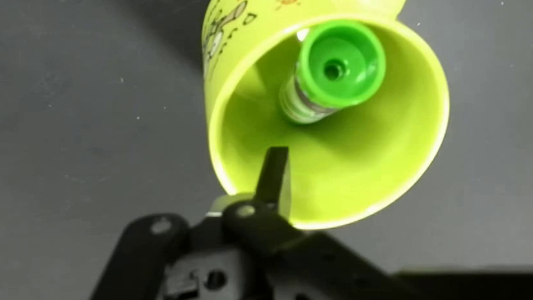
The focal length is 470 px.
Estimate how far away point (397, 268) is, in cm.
35.8
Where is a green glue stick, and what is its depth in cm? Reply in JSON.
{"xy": [336, 80], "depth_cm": 15.6}
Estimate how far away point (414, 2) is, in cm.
25.6
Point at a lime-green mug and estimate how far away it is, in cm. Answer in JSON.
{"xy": [362, 153], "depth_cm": 20.5}
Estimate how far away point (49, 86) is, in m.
0.23
